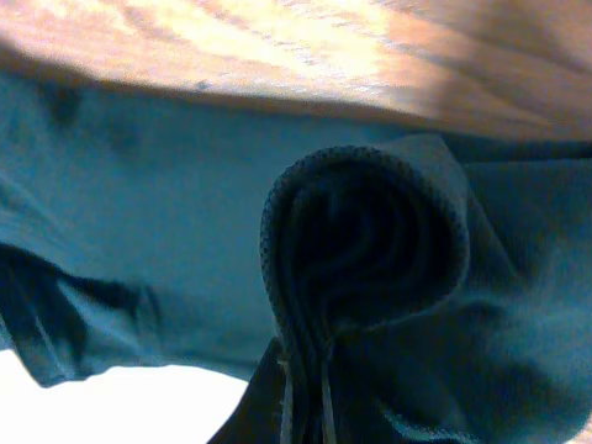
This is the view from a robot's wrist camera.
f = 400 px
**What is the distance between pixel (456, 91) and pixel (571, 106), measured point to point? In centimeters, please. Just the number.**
4.7

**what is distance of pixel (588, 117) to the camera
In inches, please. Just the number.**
6.5

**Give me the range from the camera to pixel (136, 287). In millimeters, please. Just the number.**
229

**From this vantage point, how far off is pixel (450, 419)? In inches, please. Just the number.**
7.4

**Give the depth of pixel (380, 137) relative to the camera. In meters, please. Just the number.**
0.187

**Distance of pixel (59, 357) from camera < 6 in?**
No.

